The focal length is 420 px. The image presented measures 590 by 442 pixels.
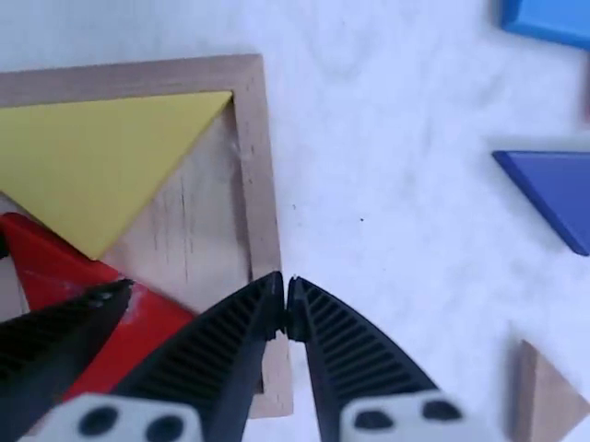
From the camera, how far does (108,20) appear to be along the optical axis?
140 millimetres

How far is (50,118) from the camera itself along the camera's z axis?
13.7 cm

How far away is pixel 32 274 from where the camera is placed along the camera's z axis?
0.480ft

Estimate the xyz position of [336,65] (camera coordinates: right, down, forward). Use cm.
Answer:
(1.6, -5.2, 14.6)

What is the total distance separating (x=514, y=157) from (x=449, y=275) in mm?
49

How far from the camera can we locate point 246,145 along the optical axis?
14.1 cm

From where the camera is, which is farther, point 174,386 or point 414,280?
point 414,280

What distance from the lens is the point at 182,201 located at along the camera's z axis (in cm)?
14.8

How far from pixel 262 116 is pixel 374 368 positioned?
0.09 meters

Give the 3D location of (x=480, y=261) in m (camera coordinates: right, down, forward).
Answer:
(0.073, 0.018, 0.160)

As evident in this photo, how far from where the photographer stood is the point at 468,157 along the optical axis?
15.3 cm

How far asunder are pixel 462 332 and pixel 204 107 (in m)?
0.13

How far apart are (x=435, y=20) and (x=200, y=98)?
8.5 centimetres

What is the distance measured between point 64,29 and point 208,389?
0.13 metres

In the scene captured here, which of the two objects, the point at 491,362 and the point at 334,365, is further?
the point at 491,362

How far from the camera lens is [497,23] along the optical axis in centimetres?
14.5

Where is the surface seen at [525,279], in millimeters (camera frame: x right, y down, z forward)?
(91, 25, 162)

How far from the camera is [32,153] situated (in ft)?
0.45

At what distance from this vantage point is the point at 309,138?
0.493 feet

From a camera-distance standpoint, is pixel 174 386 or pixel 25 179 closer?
pixel 174 386

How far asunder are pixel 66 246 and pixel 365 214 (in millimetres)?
107
